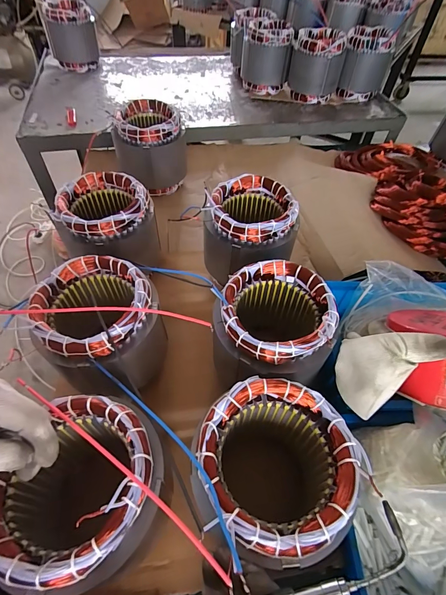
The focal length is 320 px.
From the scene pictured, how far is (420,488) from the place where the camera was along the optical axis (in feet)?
0.967

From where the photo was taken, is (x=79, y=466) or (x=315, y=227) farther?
(x=315, y=227)

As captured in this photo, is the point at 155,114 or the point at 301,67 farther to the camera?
the point at 301,67

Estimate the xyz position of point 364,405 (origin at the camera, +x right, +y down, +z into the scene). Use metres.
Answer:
(0.164, 0.125, 0.368)

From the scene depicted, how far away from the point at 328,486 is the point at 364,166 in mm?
892

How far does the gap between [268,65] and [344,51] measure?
24.2 cm

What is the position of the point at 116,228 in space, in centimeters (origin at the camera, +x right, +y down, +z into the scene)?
(-16.0, -10.3, 48.1)

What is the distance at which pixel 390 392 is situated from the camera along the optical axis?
1.185 ft

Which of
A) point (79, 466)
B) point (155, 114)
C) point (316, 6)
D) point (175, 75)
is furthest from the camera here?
point (316, 6)

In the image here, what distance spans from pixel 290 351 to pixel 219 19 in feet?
6.804

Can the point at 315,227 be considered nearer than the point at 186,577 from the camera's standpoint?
No

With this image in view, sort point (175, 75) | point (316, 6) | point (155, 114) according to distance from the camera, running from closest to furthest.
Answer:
point (155, 114) → point (175, 75) → point (316, 6)

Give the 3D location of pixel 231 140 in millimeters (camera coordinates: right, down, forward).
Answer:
(25, -468, 950)

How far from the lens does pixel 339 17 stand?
1390 millimetres

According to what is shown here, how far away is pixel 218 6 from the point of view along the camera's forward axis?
5.611 feet

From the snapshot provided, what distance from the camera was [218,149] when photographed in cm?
94.6

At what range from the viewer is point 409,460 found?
12.69 inches

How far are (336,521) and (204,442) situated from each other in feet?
0.388

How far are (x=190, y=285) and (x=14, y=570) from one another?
439mm

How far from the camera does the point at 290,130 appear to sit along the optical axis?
3.181ft

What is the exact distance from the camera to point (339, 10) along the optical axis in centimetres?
137.5

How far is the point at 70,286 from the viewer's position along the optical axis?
16.76 inches

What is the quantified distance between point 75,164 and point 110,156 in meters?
0.100
